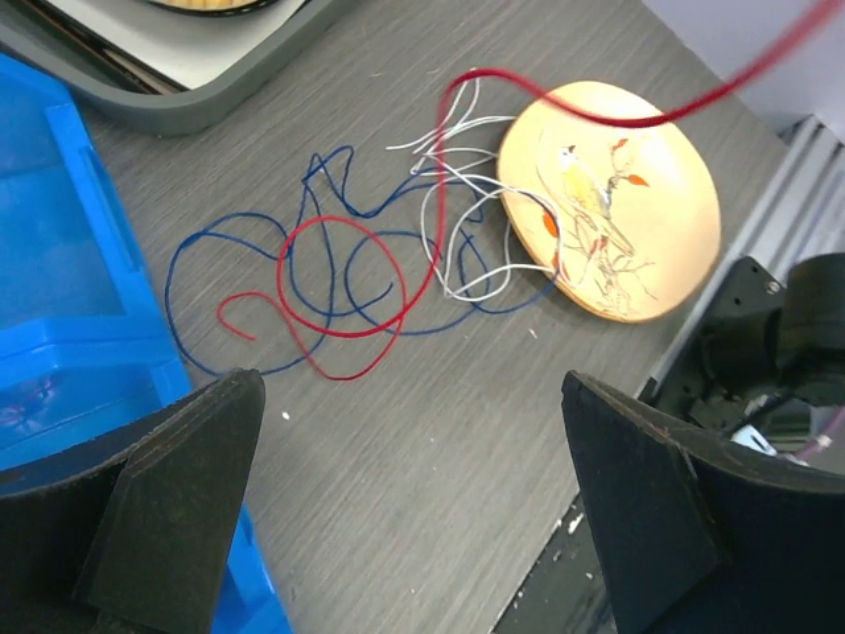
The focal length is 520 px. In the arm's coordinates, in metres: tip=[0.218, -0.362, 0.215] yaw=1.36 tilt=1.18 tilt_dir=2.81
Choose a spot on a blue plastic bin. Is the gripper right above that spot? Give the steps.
Blue plastic bin: at (89, 357)
Where the gripper would land: (332, 433)
Offset right in the image ≈ -0.113 m
Offset up in the image ≈ 0.022 m
Image right, in the arm's axes = (cos(yaw), sin(yaw)) = (cos(1.36), sin(1.36)) = (0.209, 0.978)
Image up, in the arm's axes = (-sin(yaw), cos(yaw)) = (-0.978, 0.209)
Move = offset right × image right + offset up × image up = -0.113 × (0.209, 0.978) + 0.022 × (-0.978, 0.209) = (-0.045, -0.106) m
New position = tip + move = (0.218, -0.362) + (-0.045, -0.106) = (0.173, -0.468) m
Length of the move = √((-0.045)² + (-0.106)²) = 0.115 m
Lined up (within 0.02 m)? 0.115 ≥ 0.02, so no
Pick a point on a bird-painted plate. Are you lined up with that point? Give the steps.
Bird-painted plate: at (629, 234)
Where the gripper would land: (332, 433)
Offset right in the image ≈ 0.231 m
Offset up in the image ≈ 0.160 m
Image right, in the arm's axes = (cos(yaw), sin(yaw)) = (cos(1.36), sin(1.36)) = (0.209, 0.978)
Image up, in the arm's axes = (-sin(yaw), cos(yaw)) = (-0.978, 0.209)
Move = offset right × image right + offset up × image up = 0.231 × (0.209, 0.978) + 0.160 × (-0.978, 0.209) = (-0.108, 0.259) m
New position = tip + move = (0.218, -0.362) + (-0.108, 0.259) = (0.110, -0.103) m
Length of the move = √((-0.108)² + 0.259²) = 0.281 m
Lined up (within 0.02 m)? 0.281 ≥ 0.02, so no
